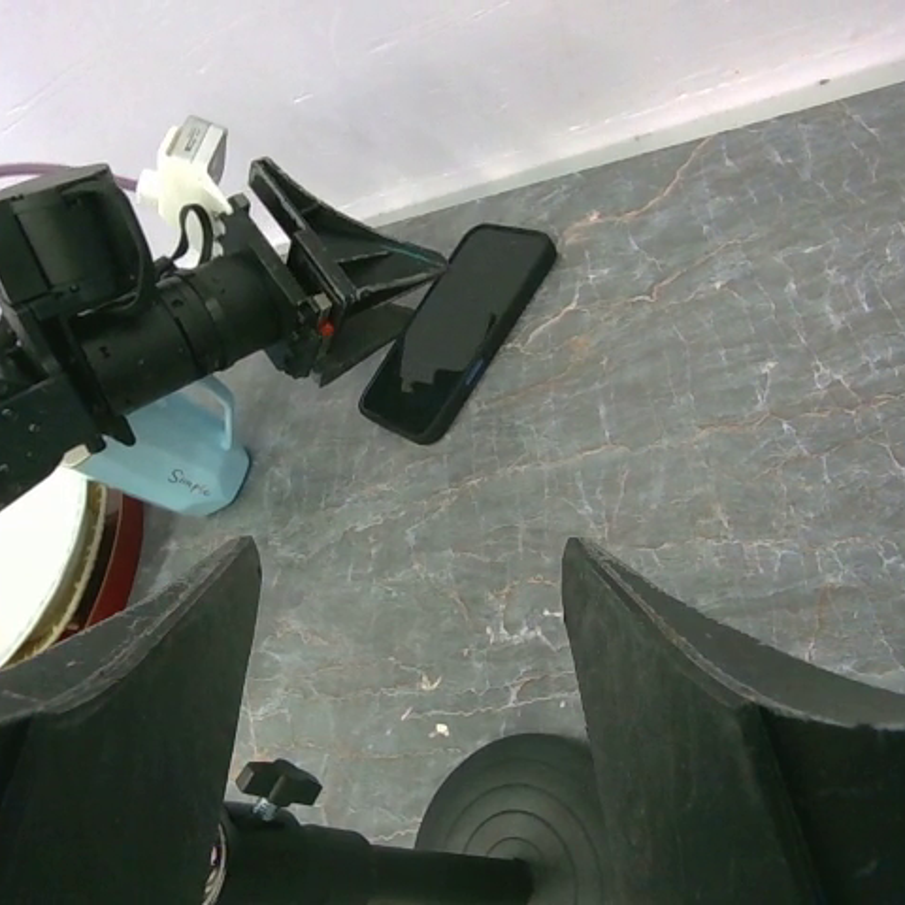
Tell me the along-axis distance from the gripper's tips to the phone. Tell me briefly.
That'd be 25cm.
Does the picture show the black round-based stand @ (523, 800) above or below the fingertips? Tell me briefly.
The black round-based stand @ (523, 800) appears below the fingertips in the picture.
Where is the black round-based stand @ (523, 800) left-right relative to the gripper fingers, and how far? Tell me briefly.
It's 4cm right.
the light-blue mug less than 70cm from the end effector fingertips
Yes
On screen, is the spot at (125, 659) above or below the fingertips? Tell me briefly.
In the photo, the spot at (125, 659) is below the fingertips.
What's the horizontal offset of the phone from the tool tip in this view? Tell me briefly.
1cm right, more or less.
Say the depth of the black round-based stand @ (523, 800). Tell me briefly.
29cm or so.
